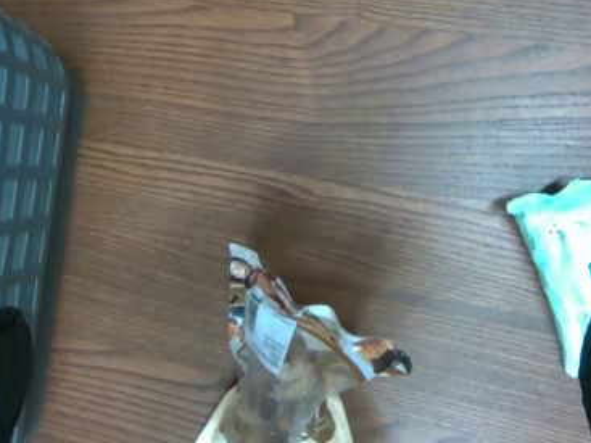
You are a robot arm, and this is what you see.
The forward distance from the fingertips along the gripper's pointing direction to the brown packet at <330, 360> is 15 cm.
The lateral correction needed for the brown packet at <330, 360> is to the right.
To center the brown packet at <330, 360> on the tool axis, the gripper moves 2 cm right and 16 cm down.
